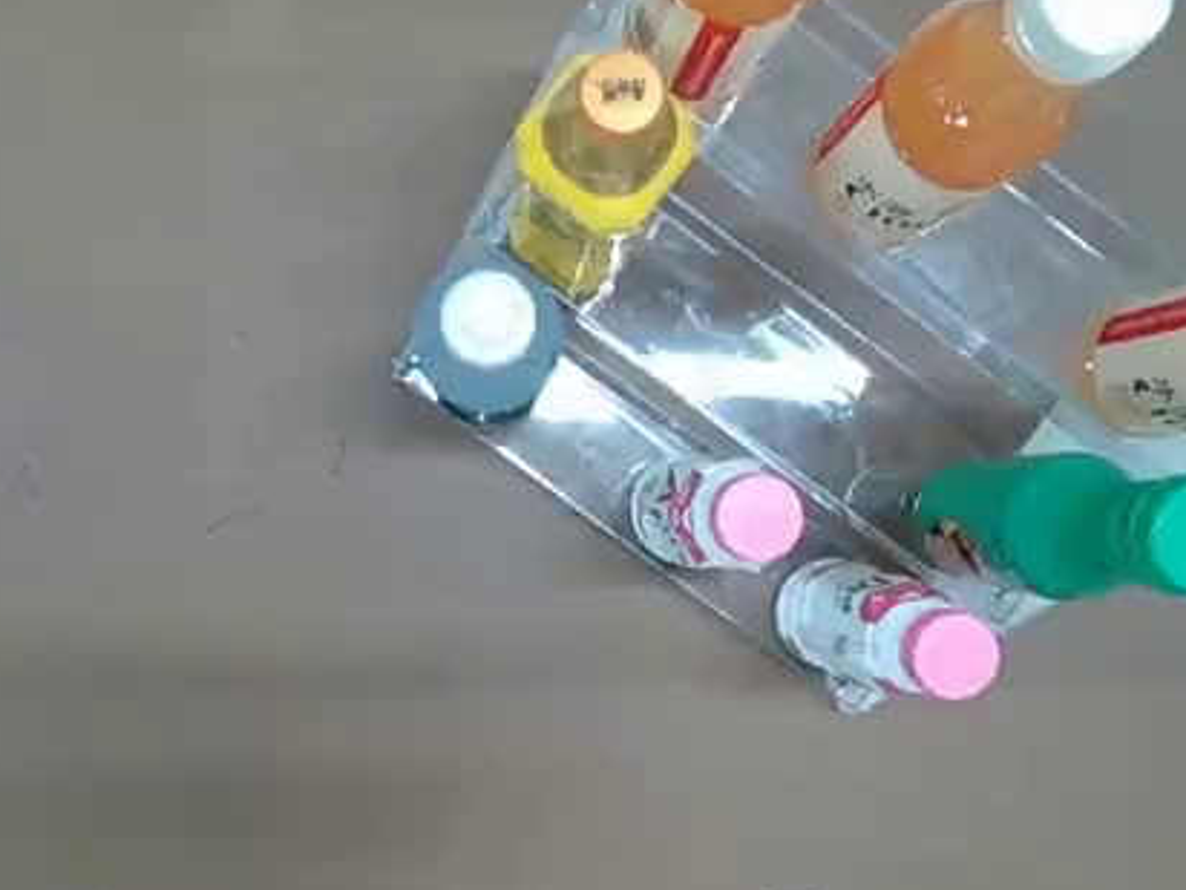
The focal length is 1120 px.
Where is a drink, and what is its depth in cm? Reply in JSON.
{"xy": [971, 105], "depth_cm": 35.6}
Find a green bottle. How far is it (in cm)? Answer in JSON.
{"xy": [1066, 528], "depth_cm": 45.9}
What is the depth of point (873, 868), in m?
0.700
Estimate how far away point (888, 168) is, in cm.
40.8
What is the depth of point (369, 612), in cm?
69.0
